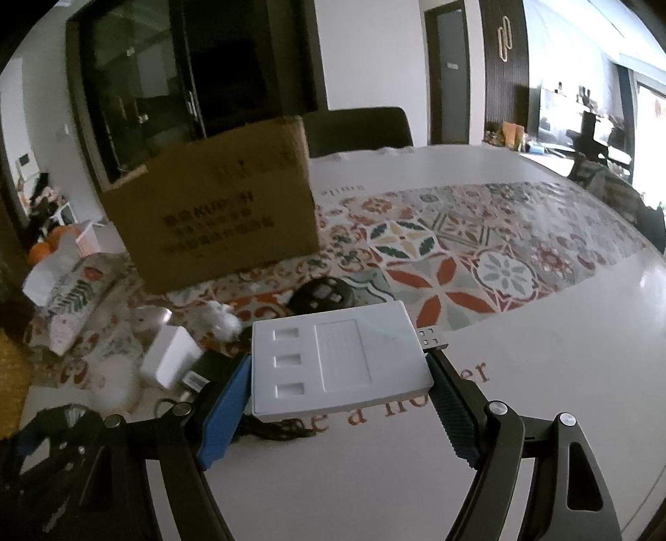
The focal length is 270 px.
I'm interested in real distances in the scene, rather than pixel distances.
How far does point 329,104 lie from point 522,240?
1319mm

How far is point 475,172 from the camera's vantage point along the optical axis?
499 millimetres

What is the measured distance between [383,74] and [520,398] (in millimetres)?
1589

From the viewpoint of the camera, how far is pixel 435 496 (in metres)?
0.111

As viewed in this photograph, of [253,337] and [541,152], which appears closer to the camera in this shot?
[253,337]

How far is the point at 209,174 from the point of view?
226 millimetres

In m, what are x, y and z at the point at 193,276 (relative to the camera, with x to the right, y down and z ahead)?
(-0.169, 0.006, 0.292)

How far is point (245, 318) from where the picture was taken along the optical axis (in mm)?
250

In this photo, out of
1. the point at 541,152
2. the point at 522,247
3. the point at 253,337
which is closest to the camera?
the point at 253,337

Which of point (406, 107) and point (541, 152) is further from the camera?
point (541, 152)

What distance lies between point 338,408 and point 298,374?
0.069ft

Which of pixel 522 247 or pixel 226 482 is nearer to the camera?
pixel 226 482

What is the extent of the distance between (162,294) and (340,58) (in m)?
1.435

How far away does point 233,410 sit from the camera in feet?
0.265

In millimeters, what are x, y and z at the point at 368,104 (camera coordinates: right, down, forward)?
(191, -940, 1289)

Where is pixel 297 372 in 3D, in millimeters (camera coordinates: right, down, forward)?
(-15, 41, 102)

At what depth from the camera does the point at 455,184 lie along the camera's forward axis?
45.0 cm

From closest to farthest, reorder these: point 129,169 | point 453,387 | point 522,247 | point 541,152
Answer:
1. point 453,387
2. point 522,247
3. point 129,169
4. point 541,152

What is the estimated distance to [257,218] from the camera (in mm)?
269

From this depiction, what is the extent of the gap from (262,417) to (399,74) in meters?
1.668

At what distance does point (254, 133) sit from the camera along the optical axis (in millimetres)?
215

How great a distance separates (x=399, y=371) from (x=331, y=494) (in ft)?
0.347

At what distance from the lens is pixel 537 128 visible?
2.062m
